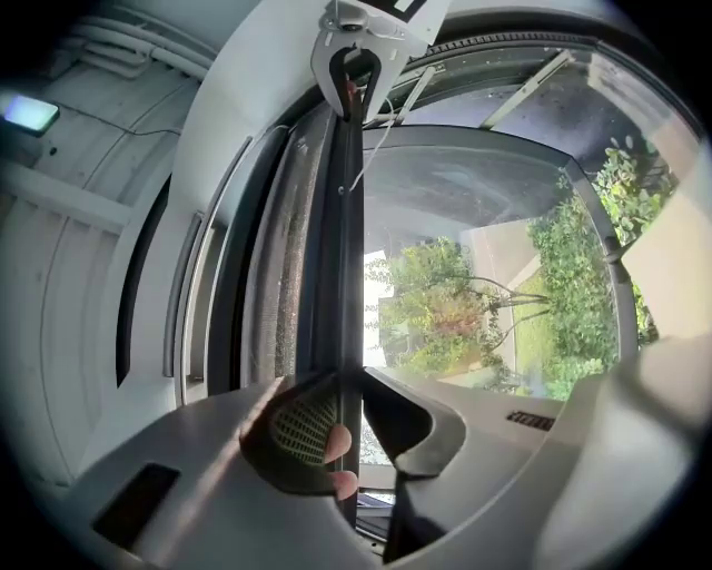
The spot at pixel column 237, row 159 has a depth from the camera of 31.6 centimetres.
